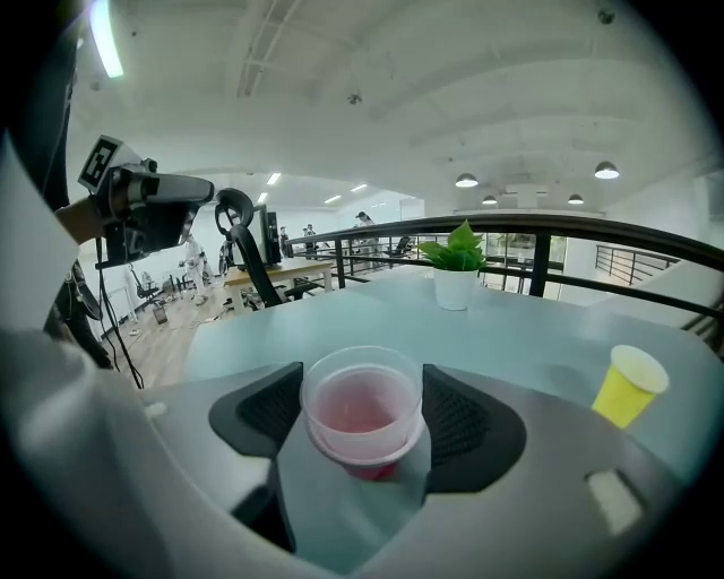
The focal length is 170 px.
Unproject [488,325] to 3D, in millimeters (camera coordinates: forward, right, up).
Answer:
(307, 264, -90)

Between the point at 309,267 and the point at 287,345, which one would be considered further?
the point at 309,267

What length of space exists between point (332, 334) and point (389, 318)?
0.450ft

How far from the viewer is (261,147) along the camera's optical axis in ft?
7.002

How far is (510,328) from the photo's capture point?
11.07 inches

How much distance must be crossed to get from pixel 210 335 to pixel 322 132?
381.0 cm

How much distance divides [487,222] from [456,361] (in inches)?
25.73

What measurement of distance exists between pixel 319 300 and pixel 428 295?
34.3 cm

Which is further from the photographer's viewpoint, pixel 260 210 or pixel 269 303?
pixel 260 210

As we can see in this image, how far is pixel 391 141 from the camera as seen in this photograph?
3444mm

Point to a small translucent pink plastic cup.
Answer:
(362, 406)

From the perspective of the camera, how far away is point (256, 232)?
43.35 inches

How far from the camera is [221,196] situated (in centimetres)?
48.0

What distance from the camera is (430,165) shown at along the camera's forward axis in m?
4.500

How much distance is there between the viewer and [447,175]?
4.862m

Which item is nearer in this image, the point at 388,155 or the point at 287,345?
the point at 287,345

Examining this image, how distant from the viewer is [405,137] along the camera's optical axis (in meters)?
3.363

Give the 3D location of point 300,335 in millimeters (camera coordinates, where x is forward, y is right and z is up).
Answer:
(336, -129, -111)

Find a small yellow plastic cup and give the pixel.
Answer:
(628,385)
